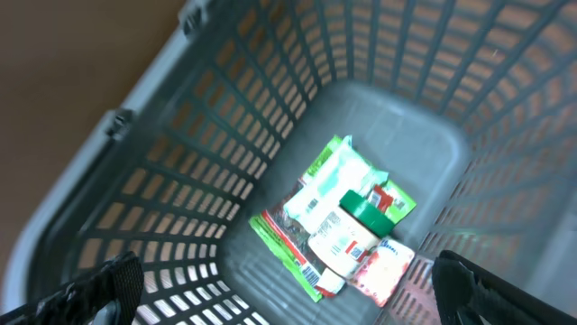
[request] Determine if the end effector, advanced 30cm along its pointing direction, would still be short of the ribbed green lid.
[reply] no
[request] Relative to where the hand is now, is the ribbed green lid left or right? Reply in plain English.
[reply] The answer is right.
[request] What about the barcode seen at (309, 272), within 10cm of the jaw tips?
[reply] no
